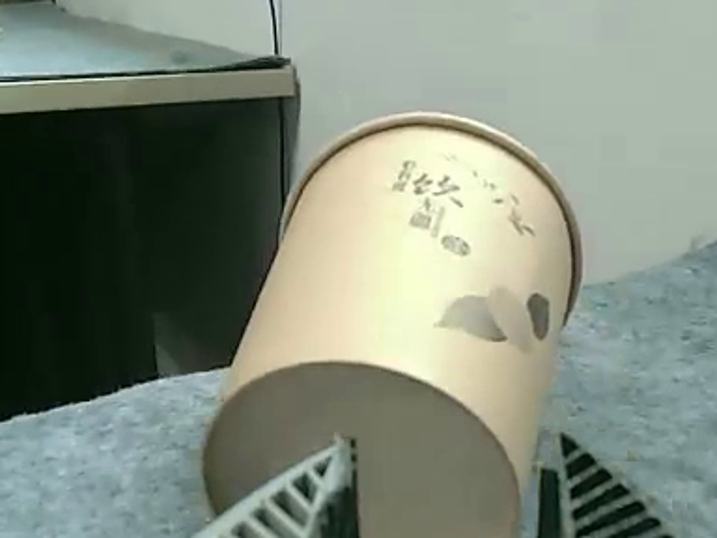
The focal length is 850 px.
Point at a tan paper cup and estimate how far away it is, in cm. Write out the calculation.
Pixel: (417, 297)
Endpoints: (256, 308), (539, 407)
Size in the image = √((539 − 256)² + (407 − 308)²) = 300 px
Actual size ≈ 5.1 cm
Depth = focal length × actual size ÷ size in the image = 850 × 5.1 ÷ 300 = 14.4 cm
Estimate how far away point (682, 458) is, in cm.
18.6
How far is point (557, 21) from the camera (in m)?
0.45
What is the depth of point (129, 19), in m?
0.95
